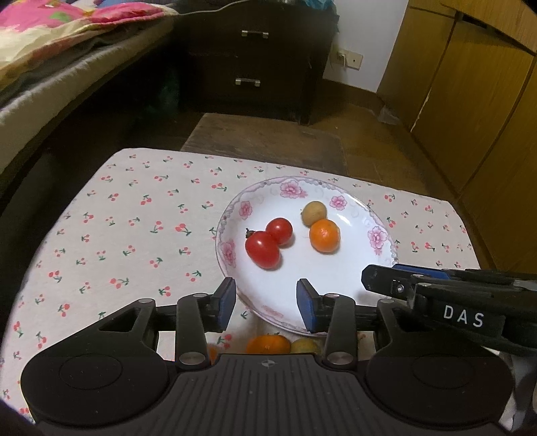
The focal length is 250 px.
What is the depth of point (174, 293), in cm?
21.7
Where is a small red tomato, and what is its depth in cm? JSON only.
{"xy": [280, 229], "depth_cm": 24.8}
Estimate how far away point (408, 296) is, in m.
0.13
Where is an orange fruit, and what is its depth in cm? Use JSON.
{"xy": [325, 236], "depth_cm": 25.2}
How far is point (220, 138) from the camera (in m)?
0.41
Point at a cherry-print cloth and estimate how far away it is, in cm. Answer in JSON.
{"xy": [137, 233], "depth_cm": 25.0}
